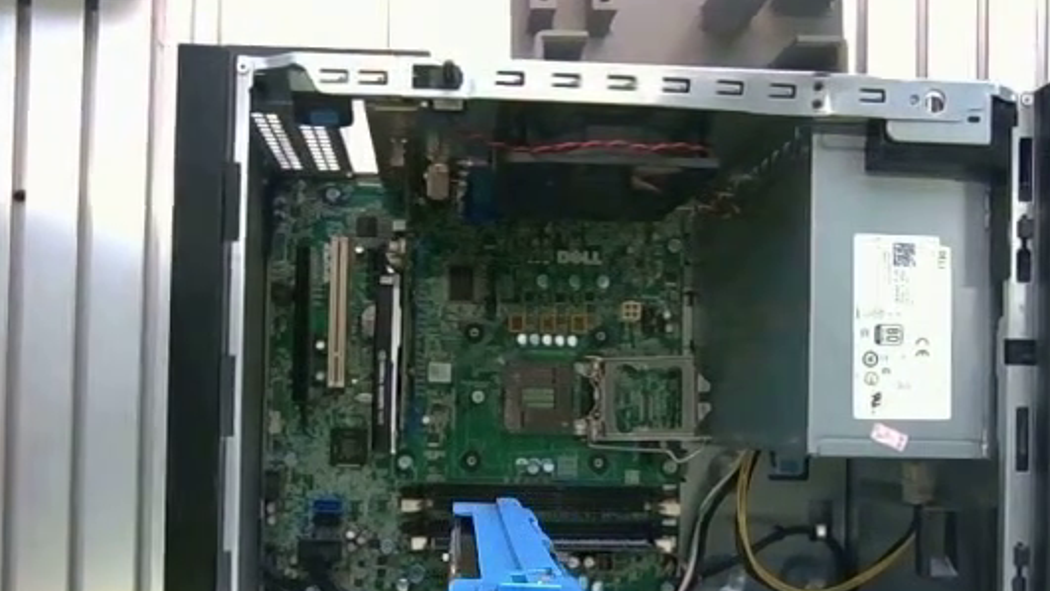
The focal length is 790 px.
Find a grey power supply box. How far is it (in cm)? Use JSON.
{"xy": [847, 346], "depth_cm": 32.7}
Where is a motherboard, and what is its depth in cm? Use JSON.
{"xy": [459, 360], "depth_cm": 46.1}
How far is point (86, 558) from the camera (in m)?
0.466
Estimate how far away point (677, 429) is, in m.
0.444
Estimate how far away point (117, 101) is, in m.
0.473
